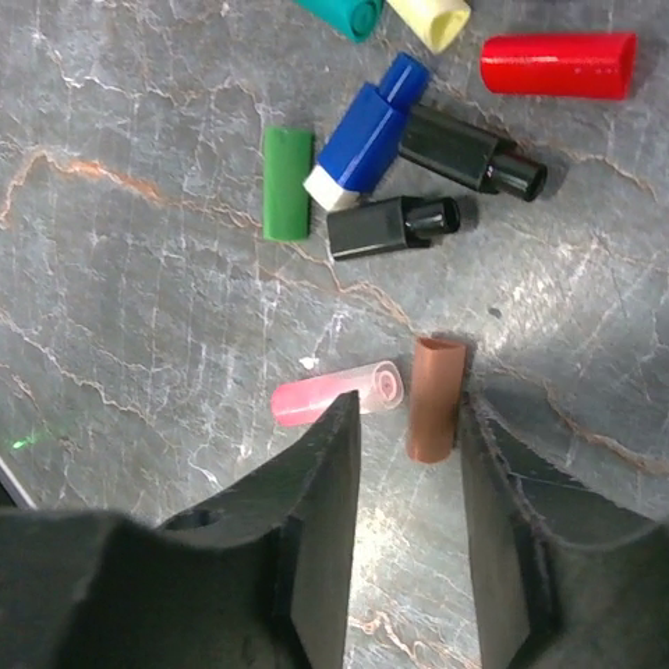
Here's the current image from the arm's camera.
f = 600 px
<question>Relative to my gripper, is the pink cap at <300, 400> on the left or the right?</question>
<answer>Left for the pink cap at <300, 400>.</answer>
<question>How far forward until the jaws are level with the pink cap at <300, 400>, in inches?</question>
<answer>0.6 inches or so.</answer>
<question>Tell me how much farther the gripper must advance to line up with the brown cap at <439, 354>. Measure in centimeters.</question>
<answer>I'd say 0.8 centimeters.</answer>
